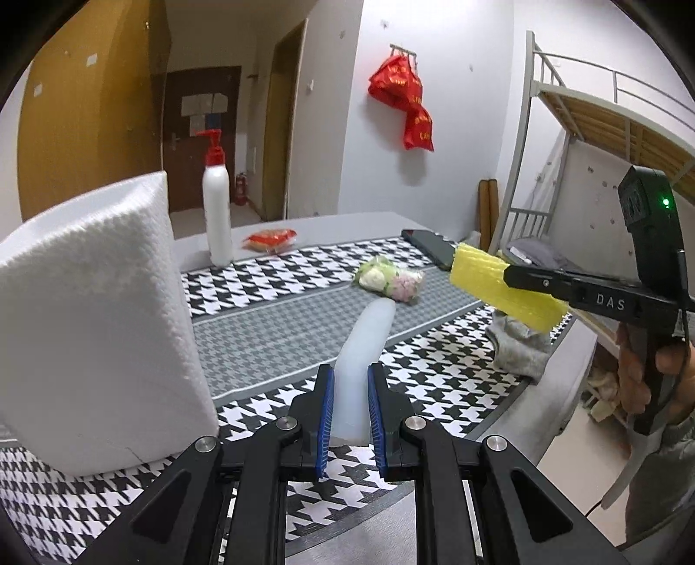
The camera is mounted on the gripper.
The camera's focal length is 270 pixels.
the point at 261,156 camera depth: 248.9cm
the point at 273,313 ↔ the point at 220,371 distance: 9.6cm
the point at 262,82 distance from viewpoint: 214.2cm
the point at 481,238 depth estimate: 214.5cm
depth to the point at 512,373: 24.3cm
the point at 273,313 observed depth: 29.0cm
